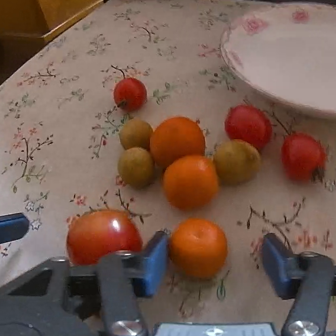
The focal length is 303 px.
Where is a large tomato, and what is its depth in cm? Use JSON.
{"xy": [104, 236], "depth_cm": 14.5}
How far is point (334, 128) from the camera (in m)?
0.219
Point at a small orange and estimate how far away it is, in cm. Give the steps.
Pixel: (198, 247)
Edge pixels: (198, 218), (198, 279)
Apparent span = 279 - 218 = 61 px
Actual span ≈ 3.3 cm
Depth = focal length * actual span / apparent span = 303 * 3.3 / 61 = 16.4 cm
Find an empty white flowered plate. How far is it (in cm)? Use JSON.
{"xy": [323, 67], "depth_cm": 25.6}
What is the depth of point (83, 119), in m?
0.251
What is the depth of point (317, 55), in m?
0.266
